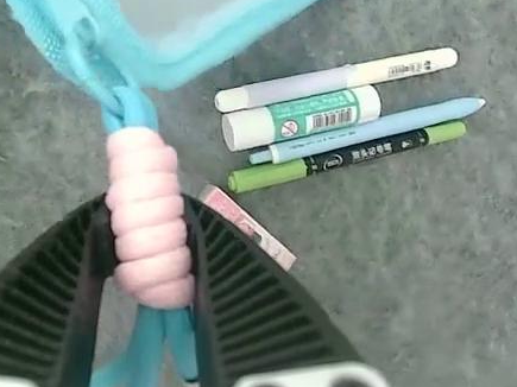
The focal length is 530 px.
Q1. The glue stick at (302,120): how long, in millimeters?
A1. 85

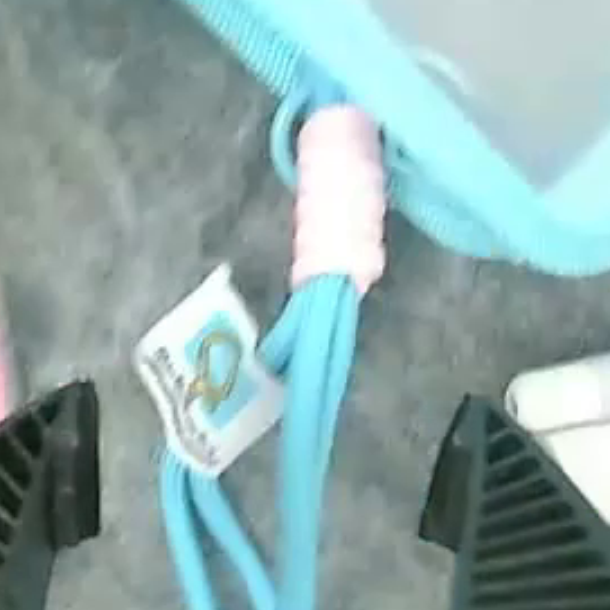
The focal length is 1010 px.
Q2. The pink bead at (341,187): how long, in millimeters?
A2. 30

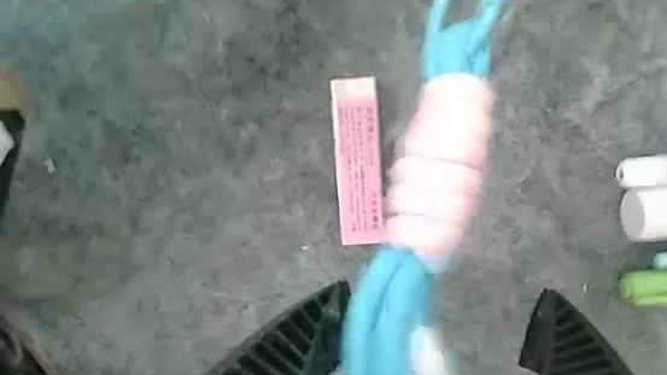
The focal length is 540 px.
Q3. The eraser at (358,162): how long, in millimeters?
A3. 59

